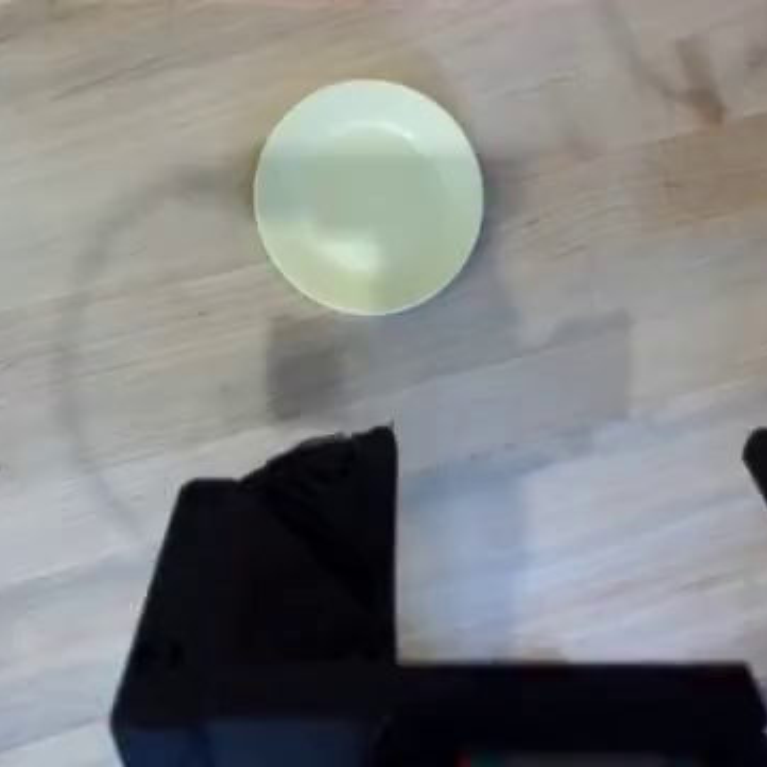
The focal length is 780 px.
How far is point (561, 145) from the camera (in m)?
0.401
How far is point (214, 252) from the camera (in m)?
0.395
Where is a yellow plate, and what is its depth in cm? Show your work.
Location: (367, 171)
Opposite edges: (368, 82), (368, 314)
Span in pixels = 314 - 82 = 232 px
Physical span ≈ 11.4 cm
Depth = focal length · physical span / span in pixels = 780 · 11.4 / 232 = 38.3 cm
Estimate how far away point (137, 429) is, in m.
0.407
